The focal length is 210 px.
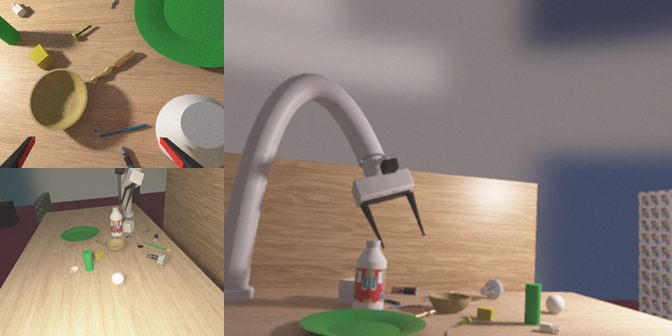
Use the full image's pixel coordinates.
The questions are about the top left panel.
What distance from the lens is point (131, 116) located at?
28.8 cm

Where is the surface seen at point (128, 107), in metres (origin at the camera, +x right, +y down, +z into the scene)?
(0.023, 0.033, 0.292)

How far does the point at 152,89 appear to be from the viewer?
29.3cm

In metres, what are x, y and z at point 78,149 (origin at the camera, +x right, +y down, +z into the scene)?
(-0.047, 0.093, 0.288)

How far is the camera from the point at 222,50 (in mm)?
281

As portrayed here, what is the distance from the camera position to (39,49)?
32.8 cm

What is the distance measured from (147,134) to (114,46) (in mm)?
141

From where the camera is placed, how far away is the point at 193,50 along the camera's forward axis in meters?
0.287

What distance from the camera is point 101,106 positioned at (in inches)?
11.83

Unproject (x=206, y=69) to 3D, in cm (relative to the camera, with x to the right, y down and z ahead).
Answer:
(12.4, -1.9, 28.8)

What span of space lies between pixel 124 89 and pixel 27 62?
18.0 cm

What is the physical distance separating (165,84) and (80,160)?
15.8 centimetres

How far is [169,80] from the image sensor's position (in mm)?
293

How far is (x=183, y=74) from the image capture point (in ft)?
0.957

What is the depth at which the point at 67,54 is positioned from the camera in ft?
1.113
